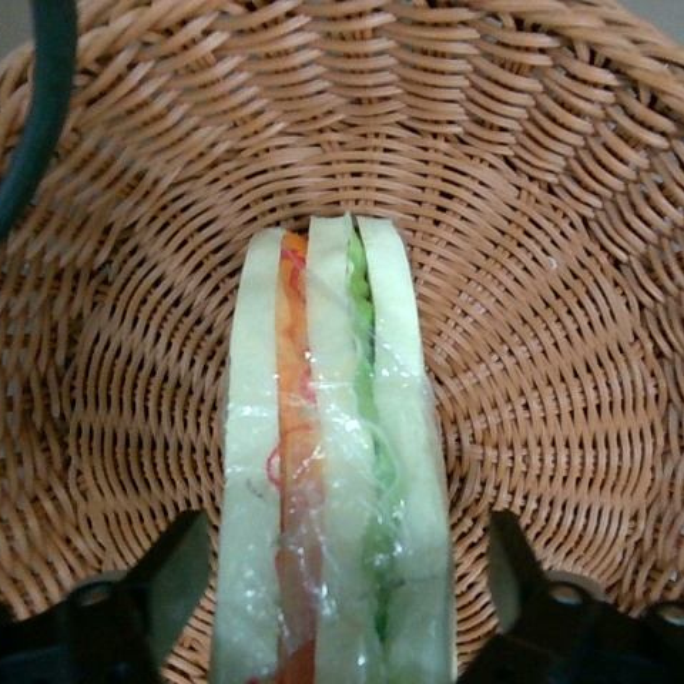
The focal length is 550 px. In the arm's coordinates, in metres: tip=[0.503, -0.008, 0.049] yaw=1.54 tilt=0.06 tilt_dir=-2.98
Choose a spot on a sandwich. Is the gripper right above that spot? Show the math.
Sandwich: pixel (331, 470)
Spot straight below the gripper: (351, 526)
Offset right in the image ≈ 0.000 m
Offset up in the image ≈ 0.031 m
Image right, in the arm's axes = (cos(yaw), sin(yaw)) = (cos(1.54), sin(1.54)) = (0.031, 1.000)
Image up, in the arm's axes = (-sin(yaw), cos(yaw)) = (-1.000, 0.031)
Move = offset right × image right + offset up × image up = 0.000 × (0.031, 1.000) + 0.031 × (-1.000, 0.031) = (-0.031, 0.001) m
Target = tip + move = (0.503, -0.008) + (-0.031, 0.001) = (0.472, -0.007) m
Distance to move = √((-0.031)² + 0.001²) = 0.031 m
Lined up (within 0.02 m)? 0.031 ≥ 0.02, so no
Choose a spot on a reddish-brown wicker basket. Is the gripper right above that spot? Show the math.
Reddish-brown wicker basket: pixel (617, 284)
Spot straight below the gripper: (351, 526)
Offset right in the image ≈ 0.092 m
Offset up in the image ≈ 0.071 m
Image right, in the arm's axes = (cos(yaw), sin(yaw)) = (cos(1.54), sin(1.54)) = (0.031, 1.000)
Image up, in the arm's axes = (-sin(yaw), cos(yaw)) = (-1.000, 0.031)
Move = offset right × image right + offset up × image up = 0.092 × (0.031, 1.000) + 0.071 × (-1.000, 0.031) = (-0.068, 0.094) m
Target = tip + move = (0.503, -0.008) + (-0.068, 0.094) = (0.435, 0.086) m
Distance to move = √((-0.068)² + 0.094²) = 0.116 m
Lined up (within 0.02 m)? 0.116 ≥ 0.02, so no
